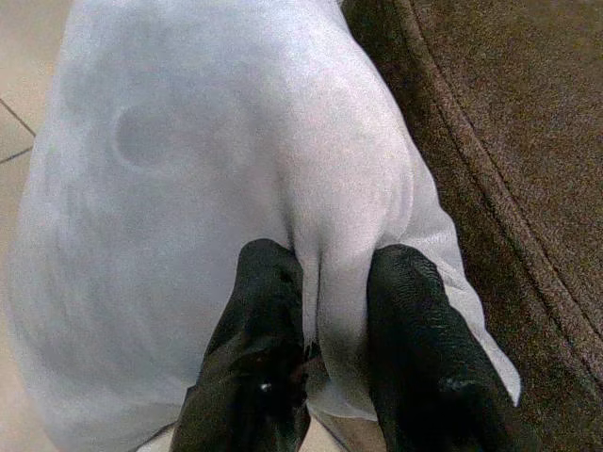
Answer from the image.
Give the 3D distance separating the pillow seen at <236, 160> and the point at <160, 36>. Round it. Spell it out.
Six centimetres
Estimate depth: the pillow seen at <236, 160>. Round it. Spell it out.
Eleven centimetres
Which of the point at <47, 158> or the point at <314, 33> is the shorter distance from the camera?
The point at <314, 33>
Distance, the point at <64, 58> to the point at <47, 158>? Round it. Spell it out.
Five centimetres
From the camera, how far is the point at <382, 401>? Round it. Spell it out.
Seven centimetres
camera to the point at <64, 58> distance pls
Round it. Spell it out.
Twenty centimetres
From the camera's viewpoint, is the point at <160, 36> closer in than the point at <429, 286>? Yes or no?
No
